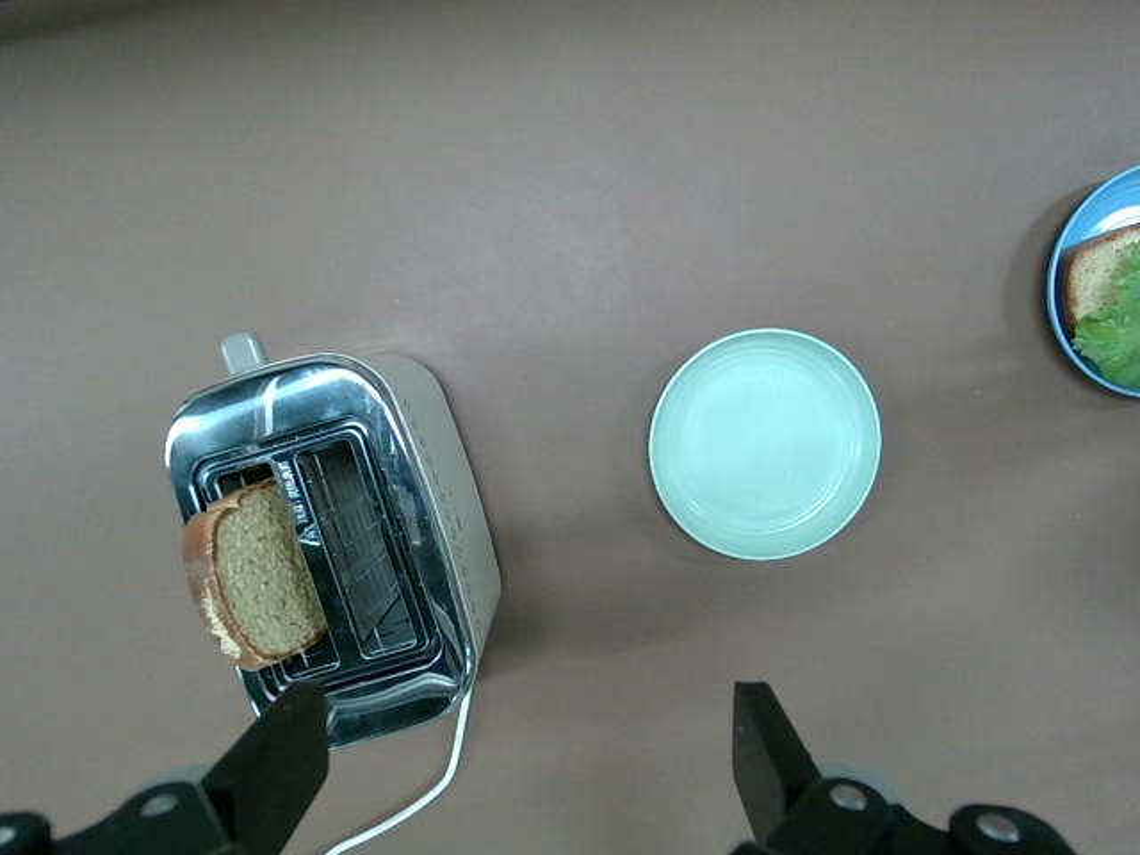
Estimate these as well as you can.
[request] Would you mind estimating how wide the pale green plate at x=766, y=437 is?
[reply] 7.8 inches
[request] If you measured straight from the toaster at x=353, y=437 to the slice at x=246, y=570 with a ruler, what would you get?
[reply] 3.9 inches
